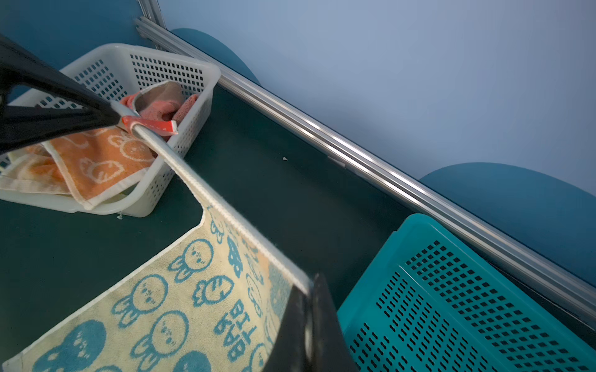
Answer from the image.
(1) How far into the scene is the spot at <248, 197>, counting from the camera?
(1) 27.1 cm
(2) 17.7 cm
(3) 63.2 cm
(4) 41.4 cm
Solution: 4
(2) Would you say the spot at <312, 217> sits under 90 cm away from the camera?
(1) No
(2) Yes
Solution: 2
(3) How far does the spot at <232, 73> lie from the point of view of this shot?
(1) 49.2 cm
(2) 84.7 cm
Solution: 1
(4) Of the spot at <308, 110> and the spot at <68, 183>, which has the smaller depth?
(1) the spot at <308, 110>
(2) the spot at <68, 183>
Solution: 2
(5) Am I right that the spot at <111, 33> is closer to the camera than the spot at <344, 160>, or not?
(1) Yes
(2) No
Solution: 2
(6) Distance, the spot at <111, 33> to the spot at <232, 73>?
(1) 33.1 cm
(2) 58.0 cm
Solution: 1
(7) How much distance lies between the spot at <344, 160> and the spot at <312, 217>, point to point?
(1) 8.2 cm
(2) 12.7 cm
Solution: 2
